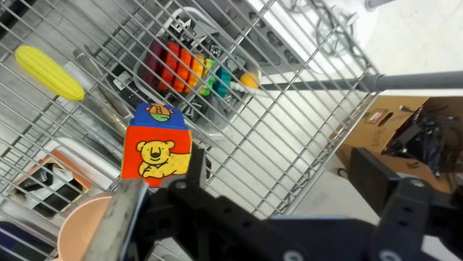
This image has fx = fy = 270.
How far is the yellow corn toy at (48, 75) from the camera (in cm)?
34.9
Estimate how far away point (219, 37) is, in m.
0.869
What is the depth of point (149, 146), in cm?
29.3
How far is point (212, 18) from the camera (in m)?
0.851
